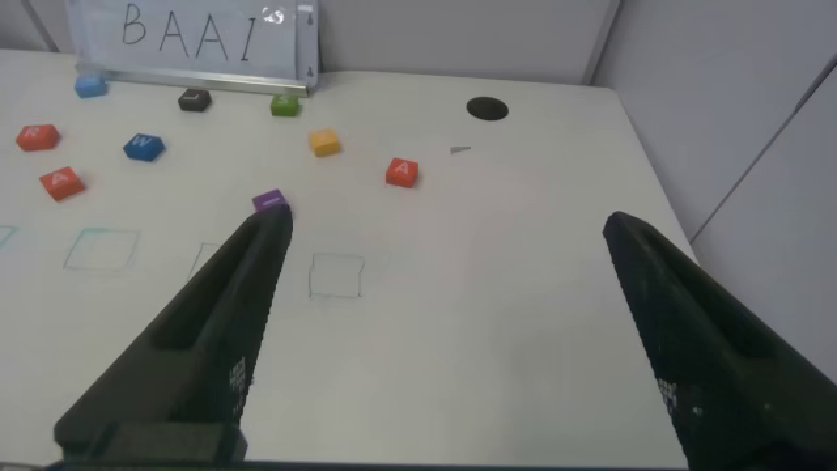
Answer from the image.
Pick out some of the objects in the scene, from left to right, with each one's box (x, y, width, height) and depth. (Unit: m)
- red letter block: [16, 124, 44, 28]; 0.491 m
- red letter block: [41, 167, 44, 34]; 0.442 m
- small whiteboard: [67, 0, 252, 88]; 0.576 m
- blue letter block: [75, 75, 32, 23]; 0.566 m
- blue letter block: [123, 133, 42, 29]; 0.487 m
- purple letter block: [252, 190, 36, 21]; 0.441 m
- green letter block: [271, 96, 28, 20]; 0.554 m
- red letter block: [386, 158, 32, 30]; 0.476 m

